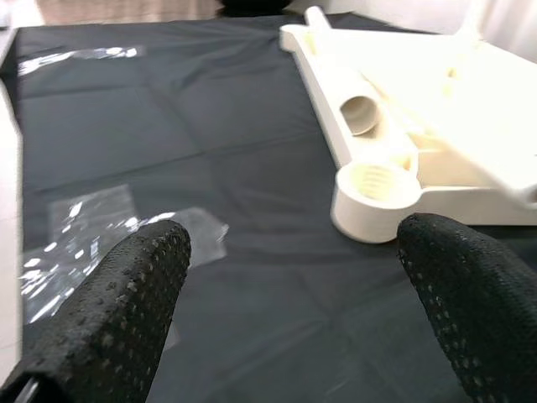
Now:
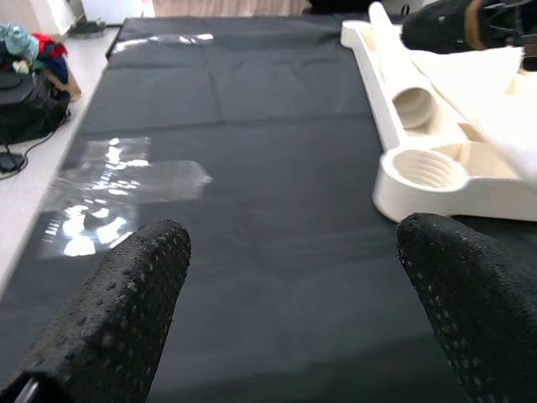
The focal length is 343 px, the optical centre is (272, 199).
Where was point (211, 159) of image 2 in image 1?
[216, 202]
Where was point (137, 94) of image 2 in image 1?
[81, 129]
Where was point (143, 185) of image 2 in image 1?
hidden
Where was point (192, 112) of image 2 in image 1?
[162, 144]
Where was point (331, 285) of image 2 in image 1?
hidden
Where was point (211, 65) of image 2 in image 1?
[156, 84]
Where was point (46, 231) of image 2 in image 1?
hidden
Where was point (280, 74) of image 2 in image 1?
[238, 88]
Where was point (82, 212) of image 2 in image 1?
hidden
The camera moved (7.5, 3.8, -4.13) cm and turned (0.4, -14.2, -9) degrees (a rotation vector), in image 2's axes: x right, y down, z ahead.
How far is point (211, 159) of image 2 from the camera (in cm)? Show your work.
Match in image 1: (216, 202)
Lens distortion: small
Corrected for the turn = (216, 202) rotated by (-0.4, 14.2, 9) degrees = (301, 202)
Disparity in x = 301 - 211 = 90 px
Pixels from centre = 301 - 272 = 29 px
Depth = (focal length * move right - pixels from centre * move ahead) / disparity = (343 * 7.5 - 29 * (-4.13)) / 90 = (2572.5 - (-119.77)) / 90 = 2692.27 / 90 = 29.9 cm
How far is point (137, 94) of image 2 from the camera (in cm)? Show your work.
Match in image 1: (81, 129)
Lens distortion: small
Corrected for the turn = (81, 129) rotated by (-0.4, 14.2, 9) degrees = (192, 118)
Disparity in x = 192 - 137 = 55 px
Pixels from centre = 192 - 272 = -80 px
Depth = (focal length * move right - pixels from centre * move ahead) / disparity = (343 * 7.5 - (-80) * (-4.13)) / 55 = (2572.5 - 330.4) / 55 = 2242.1 / 55 = 40.8 cm
